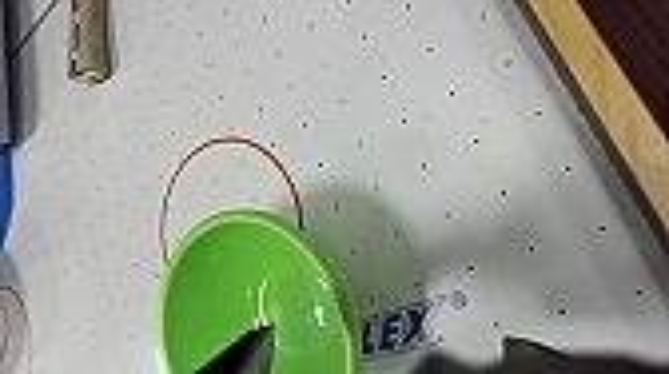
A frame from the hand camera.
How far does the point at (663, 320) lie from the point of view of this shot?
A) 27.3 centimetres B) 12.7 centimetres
B
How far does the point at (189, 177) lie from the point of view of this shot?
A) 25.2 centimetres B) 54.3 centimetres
A
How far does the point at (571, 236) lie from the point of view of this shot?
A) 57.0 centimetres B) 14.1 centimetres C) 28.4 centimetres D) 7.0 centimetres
B
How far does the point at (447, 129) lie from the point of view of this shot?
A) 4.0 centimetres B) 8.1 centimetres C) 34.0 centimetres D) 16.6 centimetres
D
